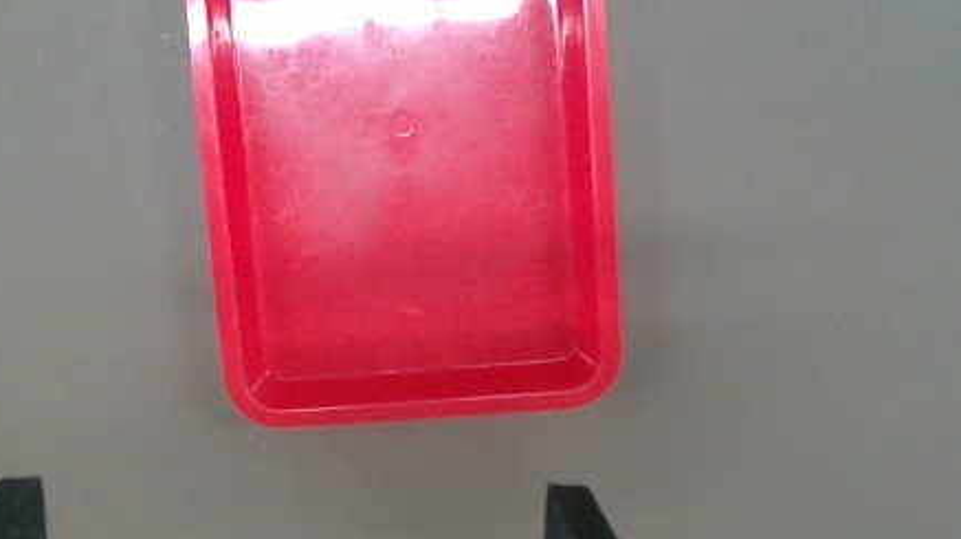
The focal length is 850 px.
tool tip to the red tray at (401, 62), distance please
Estimated at 17.0 inches.

